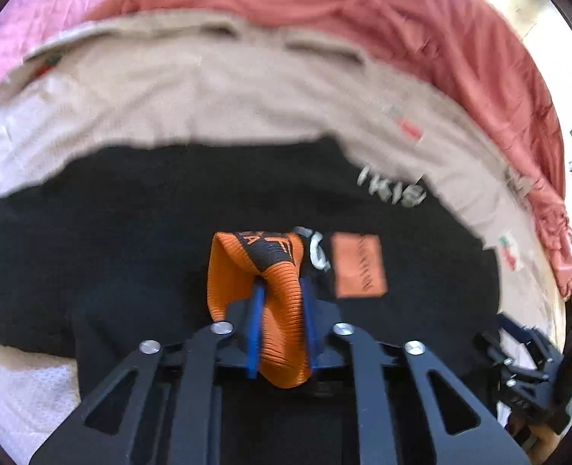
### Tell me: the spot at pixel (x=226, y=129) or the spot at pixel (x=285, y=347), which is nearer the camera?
the spot at pixel (x=285, y=347)

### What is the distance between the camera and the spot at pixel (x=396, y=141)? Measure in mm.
261 mm

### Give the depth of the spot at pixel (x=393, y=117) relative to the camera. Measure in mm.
282 mm

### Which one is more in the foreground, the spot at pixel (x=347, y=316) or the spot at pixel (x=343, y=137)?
the spot at pixel (x=347, y=316)

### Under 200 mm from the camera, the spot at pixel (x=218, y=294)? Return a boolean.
true

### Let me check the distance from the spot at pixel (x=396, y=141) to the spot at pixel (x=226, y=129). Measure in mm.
209 mm

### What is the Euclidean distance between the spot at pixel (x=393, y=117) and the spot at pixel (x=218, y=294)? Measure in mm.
320 mm

